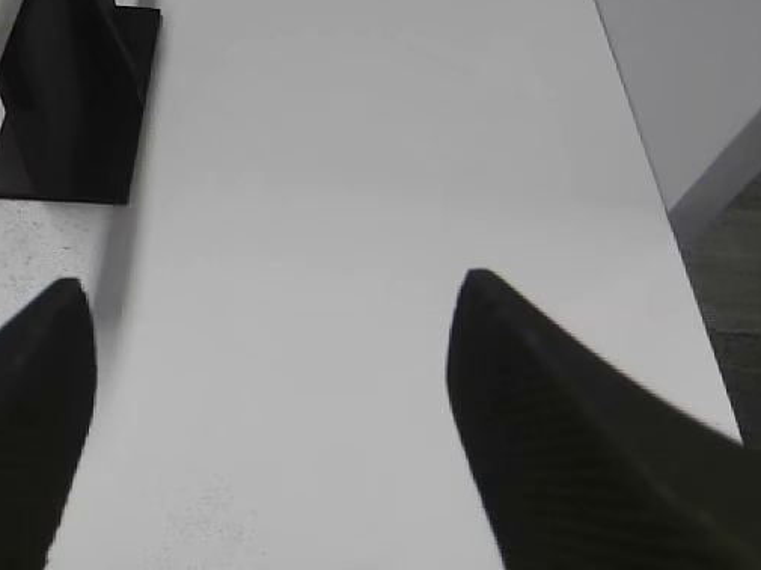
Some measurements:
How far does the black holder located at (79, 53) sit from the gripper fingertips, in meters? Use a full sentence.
The black holder located at (79, 53) lies roughly 0.304 m from the fingertips.
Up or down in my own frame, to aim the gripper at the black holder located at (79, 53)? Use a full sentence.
In the gripper's own frame, the vertical direction toward the black holder located at (79, 53) is down.
